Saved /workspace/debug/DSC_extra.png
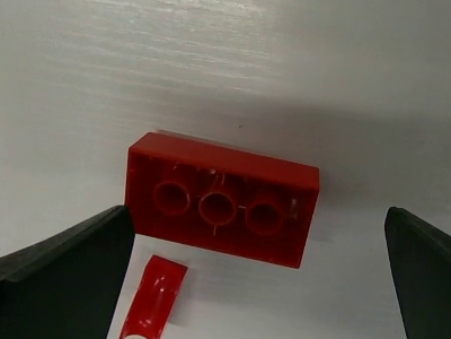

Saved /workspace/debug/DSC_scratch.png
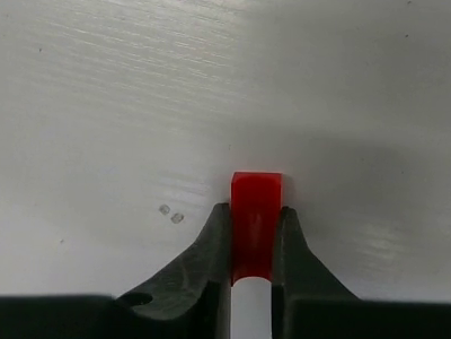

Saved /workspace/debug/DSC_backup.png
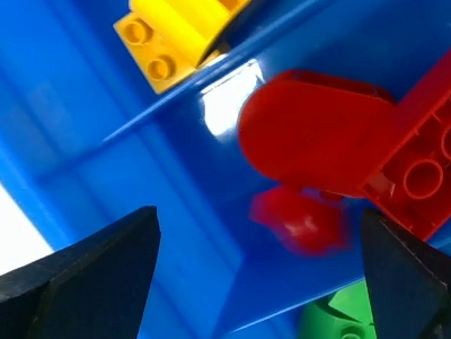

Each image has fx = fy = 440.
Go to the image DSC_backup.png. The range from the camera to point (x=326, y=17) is 0.171m.
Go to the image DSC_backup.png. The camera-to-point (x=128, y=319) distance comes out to 0.126m.
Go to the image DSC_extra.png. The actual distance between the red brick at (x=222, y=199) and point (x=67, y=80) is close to 0.072m.
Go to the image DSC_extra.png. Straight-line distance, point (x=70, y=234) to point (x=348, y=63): 0.101m.
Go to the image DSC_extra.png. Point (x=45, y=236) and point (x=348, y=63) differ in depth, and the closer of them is point (x=348, y=63).
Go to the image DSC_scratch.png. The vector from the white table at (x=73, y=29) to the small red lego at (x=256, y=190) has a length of 0.074m.
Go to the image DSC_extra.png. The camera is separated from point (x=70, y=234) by 0.120m.
